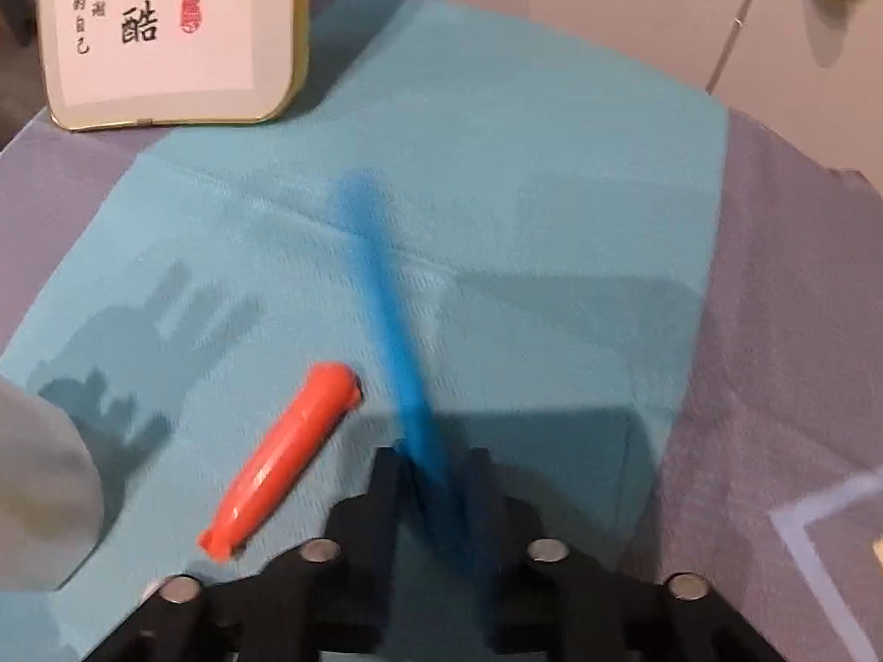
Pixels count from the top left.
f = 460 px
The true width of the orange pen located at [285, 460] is 1.5 cm.
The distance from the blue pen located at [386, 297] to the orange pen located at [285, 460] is 6.1 cm.
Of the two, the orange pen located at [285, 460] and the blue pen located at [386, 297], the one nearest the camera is the orange pen.
